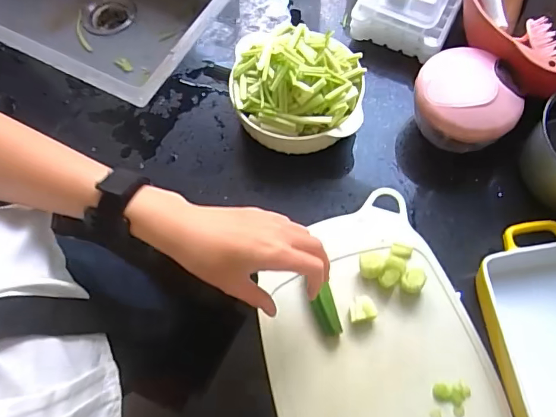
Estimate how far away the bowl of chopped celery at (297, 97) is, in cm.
55.8
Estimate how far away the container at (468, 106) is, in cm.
55.4
